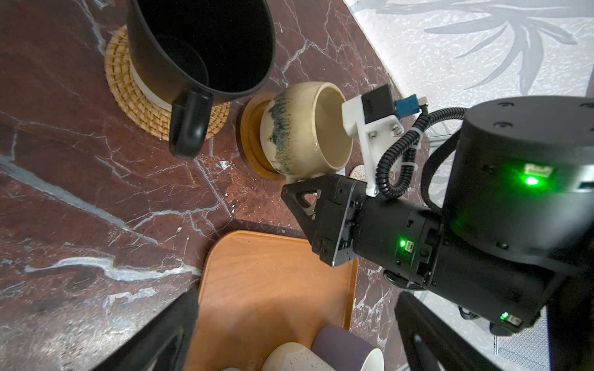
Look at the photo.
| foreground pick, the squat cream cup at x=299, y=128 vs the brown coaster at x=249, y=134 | squat cream cup |
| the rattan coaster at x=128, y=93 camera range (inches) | 7.0 |
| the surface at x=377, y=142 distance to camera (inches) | 7.2 |
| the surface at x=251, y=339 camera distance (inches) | 10.4 |
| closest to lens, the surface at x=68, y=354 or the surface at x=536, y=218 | surface at x=536, y=218 |
